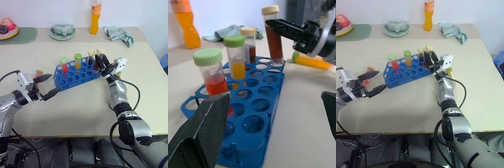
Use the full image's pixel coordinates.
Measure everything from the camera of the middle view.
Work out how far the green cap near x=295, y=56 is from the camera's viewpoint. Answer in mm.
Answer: 383 millimetres.
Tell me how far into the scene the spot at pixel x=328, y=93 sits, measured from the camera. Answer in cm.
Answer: 9.0 centimetres.
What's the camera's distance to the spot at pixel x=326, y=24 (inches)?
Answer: 9.4 inches.
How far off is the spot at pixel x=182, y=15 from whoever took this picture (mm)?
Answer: 514 millimetres.
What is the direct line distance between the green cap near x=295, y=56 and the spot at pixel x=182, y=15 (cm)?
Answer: 43.0 centimetres.
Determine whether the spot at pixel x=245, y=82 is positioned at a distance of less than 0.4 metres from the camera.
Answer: Yes.
